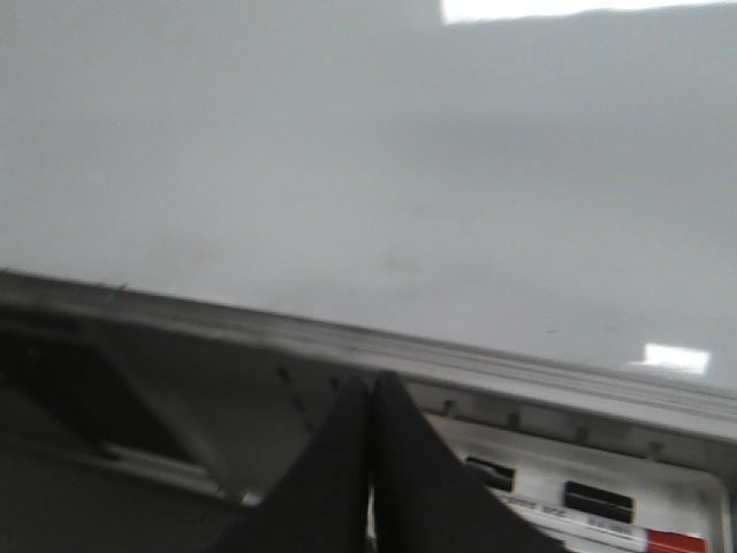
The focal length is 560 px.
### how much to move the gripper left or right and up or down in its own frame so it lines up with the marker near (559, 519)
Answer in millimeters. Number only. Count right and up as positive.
(115, -195)

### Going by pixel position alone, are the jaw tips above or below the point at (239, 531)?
above

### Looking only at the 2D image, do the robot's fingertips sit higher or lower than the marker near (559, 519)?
higher

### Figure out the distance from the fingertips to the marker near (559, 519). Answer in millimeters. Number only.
282

